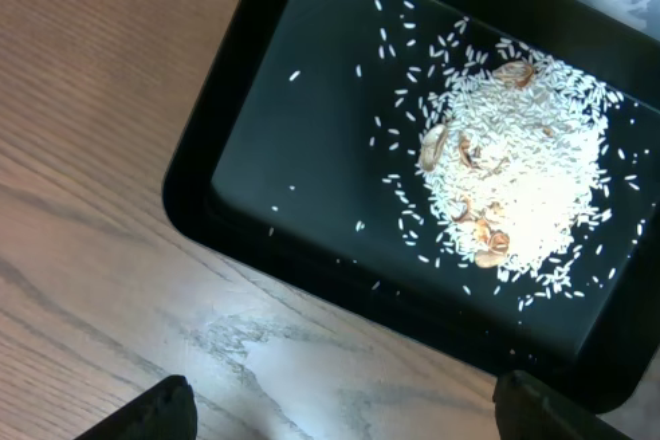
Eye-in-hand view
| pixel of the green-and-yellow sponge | Not in view |
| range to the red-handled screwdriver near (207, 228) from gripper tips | Not in view |
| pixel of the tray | (272, 176) |
